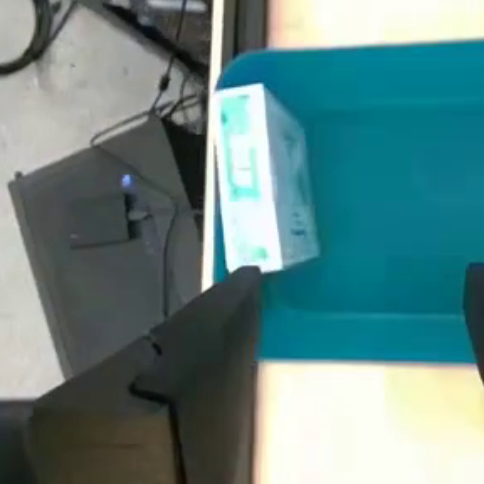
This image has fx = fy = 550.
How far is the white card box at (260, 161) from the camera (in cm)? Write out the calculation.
Real size ≈ 6.7 cm
Opposite edges: (251, 84), (274, 271)
Size in the image = √((274 - 251)² + (271 - 84)²) = 188 px
Distance from the camera = focal length · real size / size in the image = 550 · 6.7 / 188 = 19.6 cm
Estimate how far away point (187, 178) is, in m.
0.69
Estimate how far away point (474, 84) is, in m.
0.26
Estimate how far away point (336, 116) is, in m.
0.28
